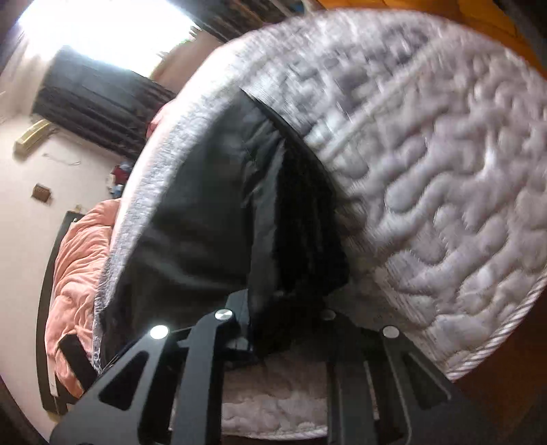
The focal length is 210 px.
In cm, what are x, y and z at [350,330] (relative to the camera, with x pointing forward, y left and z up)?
(7.0, -2.9, -4.0)

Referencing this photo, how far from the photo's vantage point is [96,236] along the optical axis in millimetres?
1051

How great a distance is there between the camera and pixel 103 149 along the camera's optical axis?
229.6 centimetres

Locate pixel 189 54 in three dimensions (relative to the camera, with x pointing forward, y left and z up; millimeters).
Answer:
(1960, 1163, 2333)

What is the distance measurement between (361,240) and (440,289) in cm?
5.0

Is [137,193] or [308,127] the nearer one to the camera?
[308,127]

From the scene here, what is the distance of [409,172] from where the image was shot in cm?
9.1

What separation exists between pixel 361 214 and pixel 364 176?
0.070 ft

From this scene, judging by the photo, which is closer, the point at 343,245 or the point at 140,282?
the point at 343,245

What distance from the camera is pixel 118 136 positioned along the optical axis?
2.29m

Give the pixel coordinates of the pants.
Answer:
(212,219)

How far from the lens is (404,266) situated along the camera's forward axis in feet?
0.28

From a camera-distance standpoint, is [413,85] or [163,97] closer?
[413,85]

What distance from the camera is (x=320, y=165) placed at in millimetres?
127

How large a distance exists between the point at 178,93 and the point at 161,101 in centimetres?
26.4

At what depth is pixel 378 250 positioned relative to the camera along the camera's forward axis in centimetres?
9.7

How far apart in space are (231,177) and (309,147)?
76 mm

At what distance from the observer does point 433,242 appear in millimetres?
77
